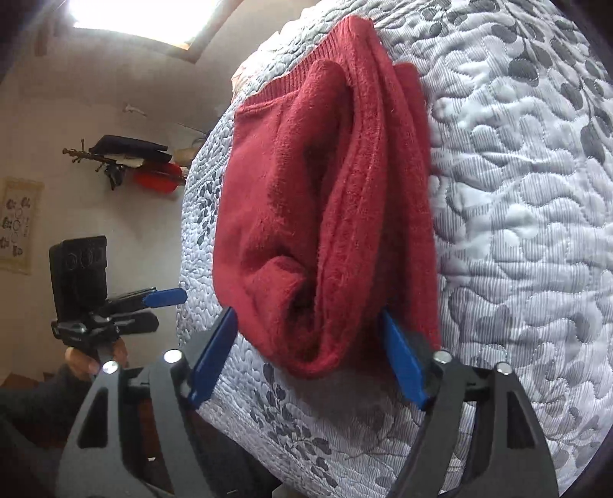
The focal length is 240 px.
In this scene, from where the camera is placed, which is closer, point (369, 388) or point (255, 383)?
point (369, 388)

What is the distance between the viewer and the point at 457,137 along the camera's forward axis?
0.372ft

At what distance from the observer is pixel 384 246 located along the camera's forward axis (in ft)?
0.414

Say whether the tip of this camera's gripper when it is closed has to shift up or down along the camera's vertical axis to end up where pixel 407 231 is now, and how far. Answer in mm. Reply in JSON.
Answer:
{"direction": "up", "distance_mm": 47}

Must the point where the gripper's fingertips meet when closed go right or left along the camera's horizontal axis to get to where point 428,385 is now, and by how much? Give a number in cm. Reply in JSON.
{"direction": "right", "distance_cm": 4.2}

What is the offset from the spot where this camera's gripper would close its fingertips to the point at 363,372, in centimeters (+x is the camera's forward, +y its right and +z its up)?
(3.3, 4.2, -5.8)

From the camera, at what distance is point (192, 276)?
483 mm

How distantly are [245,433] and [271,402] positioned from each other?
0.563 feet

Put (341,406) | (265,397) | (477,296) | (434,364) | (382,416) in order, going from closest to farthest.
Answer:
1. (434,364)
2. (477,296)
3. (382,416)
4. (341,406)
5. (265,397)

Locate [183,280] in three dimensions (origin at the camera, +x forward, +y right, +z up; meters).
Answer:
(0.513, -0.305, -0.072)

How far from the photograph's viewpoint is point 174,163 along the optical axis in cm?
200.5

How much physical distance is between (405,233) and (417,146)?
0.051 m

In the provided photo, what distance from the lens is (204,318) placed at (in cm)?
40.3

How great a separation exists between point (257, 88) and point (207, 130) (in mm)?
2553

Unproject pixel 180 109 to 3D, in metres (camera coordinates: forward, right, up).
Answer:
(1.881, -1.357, 1.501)

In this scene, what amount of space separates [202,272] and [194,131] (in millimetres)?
2537

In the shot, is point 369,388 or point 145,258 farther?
point 145,258

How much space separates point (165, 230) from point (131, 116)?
1.314 m

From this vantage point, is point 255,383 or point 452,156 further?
point 255,383

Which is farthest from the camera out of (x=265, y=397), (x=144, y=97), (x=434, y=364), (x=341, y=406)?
(x=144, y=97)

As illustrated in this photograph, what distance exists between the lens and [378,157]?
109 mm

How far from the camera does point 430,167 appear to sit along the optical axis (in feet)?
0.431

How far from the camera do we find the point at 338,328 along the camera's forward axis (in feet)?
0.393

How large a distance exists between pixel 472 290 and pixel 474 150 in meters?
0.083

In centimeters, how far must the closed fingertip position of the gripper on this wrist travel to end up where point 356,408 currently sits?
10.9

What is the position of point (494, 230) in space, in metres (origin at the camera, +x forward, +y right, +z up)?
(0.101, 0.104, 0.012)

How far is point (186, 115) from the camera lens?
6.538ft
